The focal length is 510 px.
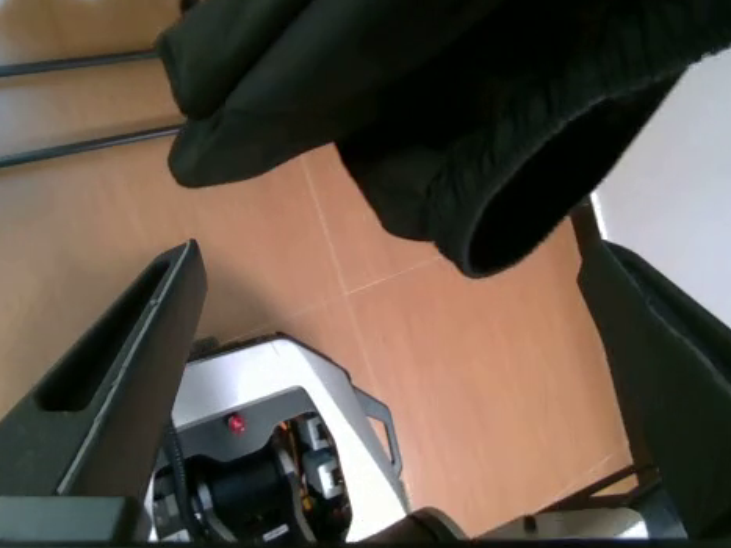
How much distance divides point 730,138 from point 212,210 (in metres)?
1.215

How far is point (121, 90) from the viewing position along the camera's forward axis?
42.16 inches

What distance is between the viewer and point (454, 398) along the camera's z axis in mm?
1432

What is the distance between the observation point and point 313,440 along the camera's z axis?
1045 mm

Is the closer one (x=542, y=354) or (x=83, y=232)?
(x=83, y=232)

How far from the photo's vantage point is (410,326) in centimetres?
137.6

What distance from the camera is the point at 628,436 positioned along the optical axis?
174.7 centimetres

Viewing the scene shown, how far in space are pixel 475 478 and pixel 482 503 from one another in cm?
8.1

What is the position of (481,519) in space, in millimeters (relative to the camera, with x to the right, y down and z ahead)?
(330, 698, 1459)

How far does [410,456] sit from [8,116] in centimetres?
119.4

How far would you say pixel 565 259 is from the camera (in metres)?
1.650

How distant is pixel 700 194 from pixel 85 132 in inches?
56.84

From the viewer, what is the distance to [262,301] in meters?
1.196

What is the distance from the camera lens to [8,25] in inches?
38.67

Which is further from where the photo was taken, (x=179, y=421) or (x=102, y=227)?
(x=102, y=227)

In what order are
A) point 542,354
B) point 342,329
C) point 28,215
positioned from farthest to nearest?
point 542,354, point 342,329, point 28,215

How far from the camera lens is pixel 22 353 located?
97.3 cm

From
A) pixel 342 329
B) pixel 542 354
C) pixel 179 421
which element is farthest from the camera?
pixel 542 354

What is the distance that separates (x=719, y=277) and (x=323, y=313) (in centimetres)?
100.9

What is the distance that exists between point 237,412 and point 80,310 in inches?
16.05

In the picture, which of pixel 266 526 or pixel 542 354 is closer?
pixel 266 526

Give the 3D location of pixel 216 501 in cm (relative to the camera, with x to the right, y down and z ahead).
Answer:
(-26.6, 40.8, 91.1)

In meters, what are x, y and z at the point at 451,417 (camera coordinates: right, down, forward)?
(0.239, 0.397, 1.427)
